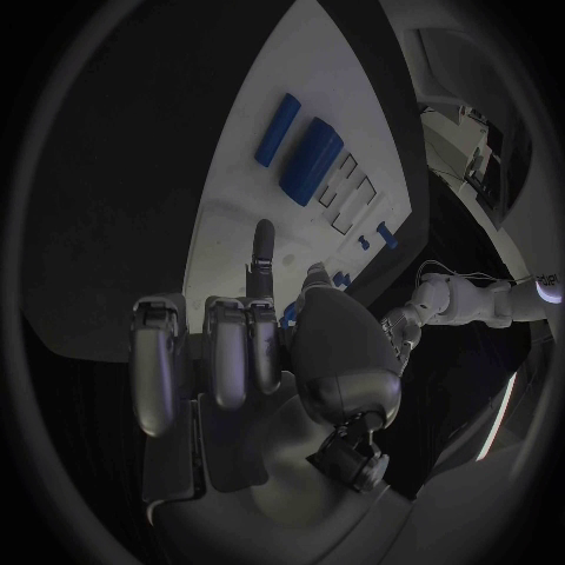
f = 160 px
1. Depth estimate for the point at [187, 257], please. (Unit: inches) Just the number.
6.2
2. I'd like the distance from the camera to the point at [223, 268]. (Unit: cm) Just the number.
18.2
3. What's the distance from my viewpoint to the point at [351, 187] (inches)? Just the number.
6.5
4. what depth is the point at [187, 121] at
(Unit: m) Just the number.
0.082
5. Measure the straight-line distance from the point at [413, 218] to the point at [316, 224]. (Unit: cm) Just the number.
32.8
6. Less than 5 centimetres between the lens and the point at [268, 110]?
no
